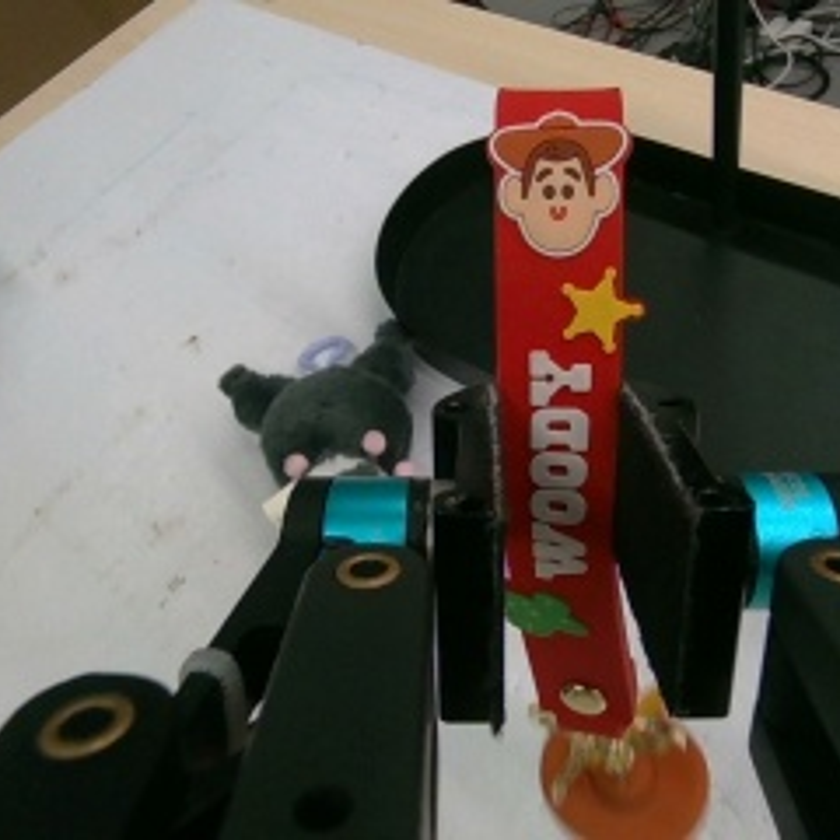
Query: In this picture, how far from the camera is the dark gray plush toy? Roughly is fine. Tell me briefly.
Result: The dark gray plush toy sits 12 inches from the camera.
